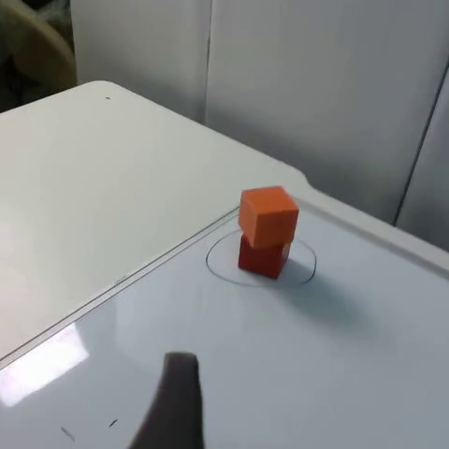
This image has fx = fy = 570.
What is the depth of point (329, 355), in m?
0.596
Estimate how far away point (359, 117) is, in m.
0.827
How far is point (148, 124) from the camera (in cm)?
100.1
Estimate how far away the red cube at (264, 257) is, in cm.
66.7
